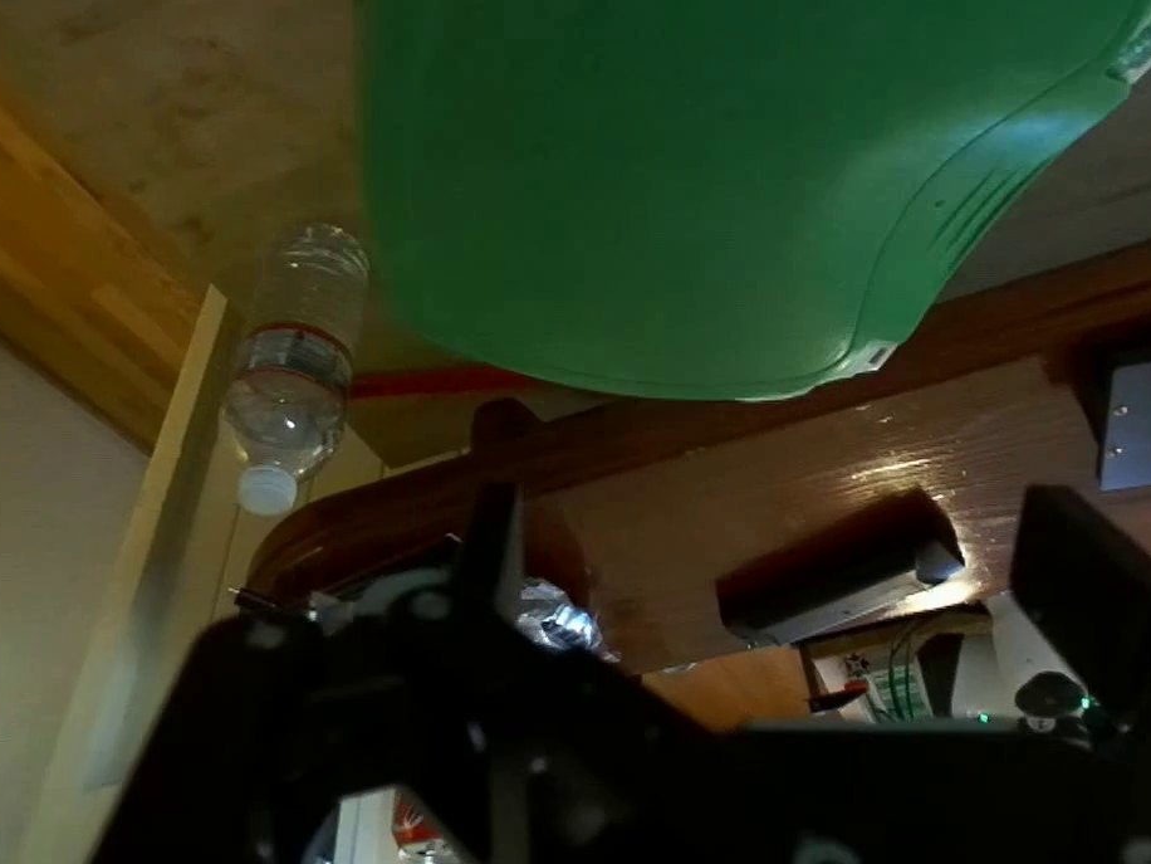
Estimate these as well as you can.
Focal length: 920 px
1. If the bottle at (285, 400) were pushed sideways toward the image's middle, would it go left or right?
right
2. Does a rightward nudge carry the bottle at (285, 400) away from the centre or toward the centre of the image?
toward the centre
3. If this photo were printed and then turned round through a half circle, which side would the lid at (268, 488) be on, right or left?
right
